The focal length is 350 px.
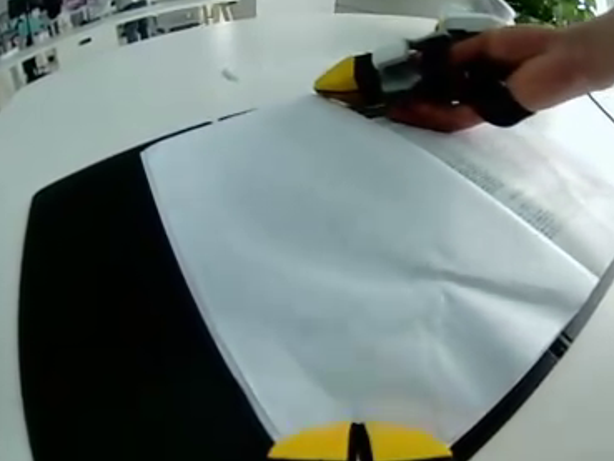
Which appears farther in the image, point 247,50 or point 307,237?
point 247,50

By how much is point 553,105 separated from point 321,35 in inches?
22.17

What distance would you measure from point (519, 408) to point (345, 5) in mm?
3769

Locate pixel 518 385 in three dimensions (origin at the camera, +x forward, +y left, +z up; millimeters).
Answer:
(121, -90, -67)

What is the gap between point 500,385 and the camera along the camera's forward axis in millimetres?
119

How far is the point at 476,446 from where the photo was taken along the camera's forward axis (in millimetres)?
104

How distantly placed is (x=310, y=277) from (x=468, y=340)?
80 millimetres

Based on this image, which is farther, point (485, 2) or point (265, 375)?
point (485, 2)

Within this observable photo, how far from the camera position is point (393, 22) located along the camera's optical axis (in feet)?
2.99

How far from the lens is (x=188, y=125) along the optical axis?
31.0 cm

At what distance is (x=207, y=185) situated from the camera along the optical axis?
0.23m

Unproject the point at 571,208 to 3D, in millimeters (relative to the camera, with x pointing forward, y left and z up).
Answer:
(203, -191, 21)

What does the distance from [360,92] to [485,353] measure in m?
0.25

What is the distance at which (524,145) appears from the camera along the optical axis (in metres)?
0.28

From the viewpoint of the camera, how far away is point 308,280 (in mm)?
166

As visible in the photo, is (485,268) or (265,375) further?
(485,268)

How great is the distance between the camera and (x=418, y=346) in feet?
0.45

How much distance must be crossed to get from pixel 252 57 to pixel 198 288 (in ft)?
1.47

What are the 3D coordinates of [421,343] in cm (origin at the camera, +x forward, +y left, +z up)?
(13.7, -4.8, -4.8)

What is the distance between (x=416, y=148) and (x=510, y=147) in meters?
0.10

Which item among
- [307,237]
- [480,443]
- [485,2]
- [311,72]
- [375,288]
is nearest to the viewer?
[480,443]

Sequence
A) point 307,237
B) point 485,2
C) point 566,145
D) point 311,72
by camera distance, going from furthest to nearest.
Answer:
point 311,72, point 566,145, point 485,2, point 307,237

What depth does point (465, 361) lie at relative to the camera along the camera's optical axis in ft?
0.42
